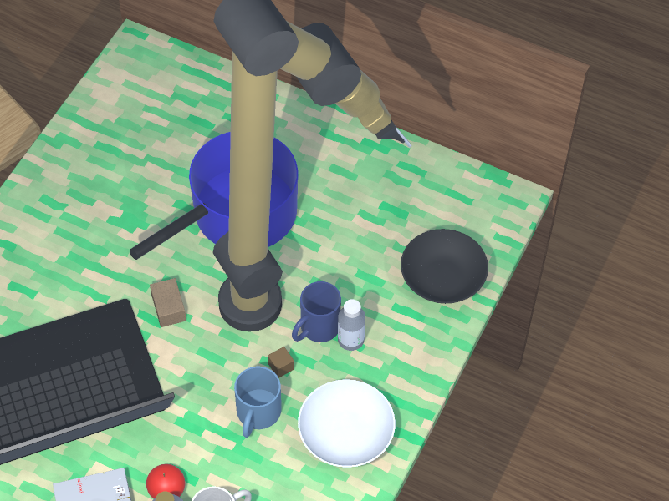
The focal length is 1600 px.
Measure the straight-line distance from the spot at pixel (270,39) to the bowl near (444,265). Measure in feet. 2.7
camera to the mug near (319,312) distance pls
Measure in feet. 9.5
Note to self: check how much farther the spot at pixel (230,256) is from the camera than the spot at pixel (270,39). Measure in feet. 1.6
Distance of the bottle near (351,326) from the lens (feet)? 9.2
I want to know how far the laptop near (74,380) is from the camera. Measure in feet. 9.2
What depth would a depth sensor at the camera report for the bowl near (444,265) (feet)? 9.7
